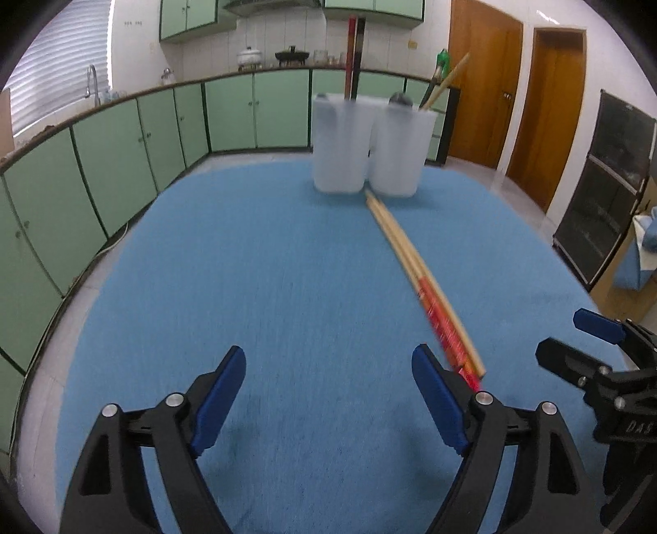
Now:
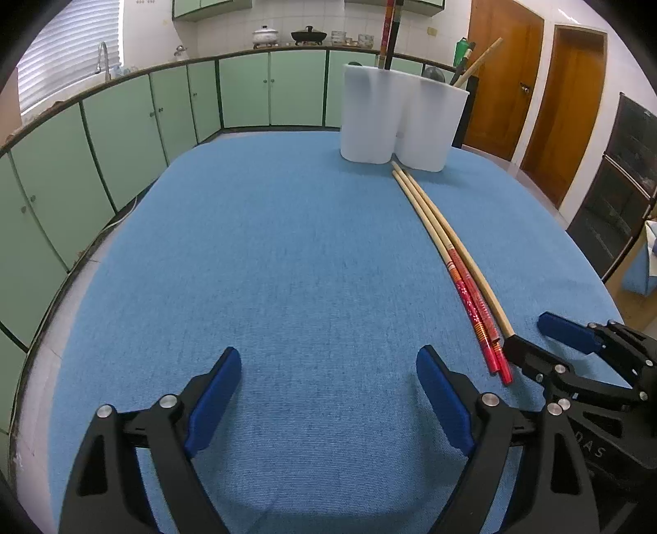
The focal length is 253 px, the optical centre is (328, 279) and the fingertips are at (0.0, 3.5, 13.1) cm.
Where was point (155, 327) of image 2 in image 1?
[153, 345]
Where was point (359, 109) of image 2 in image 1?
[328, 141]
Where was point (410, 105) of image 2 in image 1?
[379, 134]
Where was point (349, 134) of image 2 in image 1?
[321, 166]
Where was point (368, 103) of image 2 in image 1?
[336, 136]
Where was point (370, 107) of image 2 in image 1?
[339, 138]
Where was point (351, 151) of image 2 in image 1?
[323, 183]
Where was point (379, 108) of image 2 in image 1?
[348, 140]
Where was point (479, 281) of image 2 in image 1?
[446, 308]
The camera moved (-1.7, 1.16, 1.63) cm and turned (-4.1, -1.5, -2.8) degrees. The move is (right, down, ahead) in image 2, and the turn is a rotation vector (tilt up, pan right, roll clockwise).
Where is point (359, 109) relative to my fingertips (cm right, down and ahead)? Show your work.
Match in image 1: (328, 141)
Lens distortion: too large to triangulate
Depth by eye ≈ 22.9 cm
Right of the camera ≈ 3.5 cm
Down from the camera ≈ -18.6 cm
From the fingertips = (right, down, depth) − fingertips = (3.5, -18.6, 22.9) − (0.0, 3.5, 13.1) = (3.5, -22.1, 9.8) cm
Between the fingers? no
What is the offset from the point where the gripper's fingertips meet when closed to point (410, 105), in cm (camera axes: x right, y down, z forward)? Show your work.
Match in image 1: (379, 134)
Lens distortion: too large to triangulate
Depth by eye ≈ 22.7 cm
Right of the camera ≈ 9.5 cm
Down from the camera ≈ -19.8 cm
From the fingertips = (right, down, depth) − fingertips = (9.5, -19.8, 22.7) − (0.0, 3.5, 13.1) = (9.5, -23.3, 9.6) cm
Between the fingers? no
